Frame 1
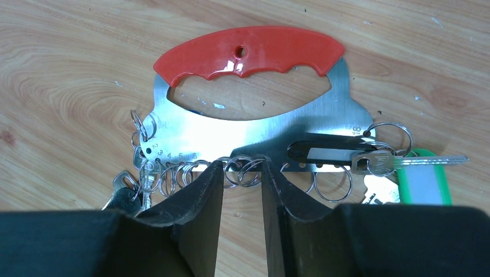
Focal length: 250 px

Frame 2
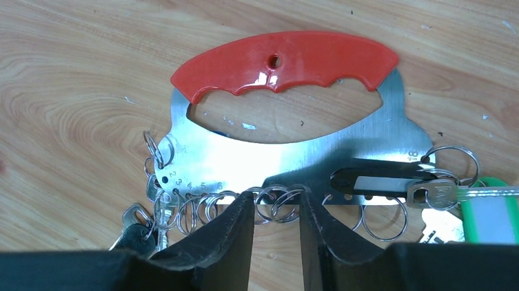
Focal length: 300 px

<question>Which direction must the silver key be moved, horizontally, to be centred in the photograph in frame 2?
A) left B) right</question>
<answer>A) left</answer>
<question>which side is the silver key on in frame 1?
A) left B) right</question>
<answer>B) right</answer>
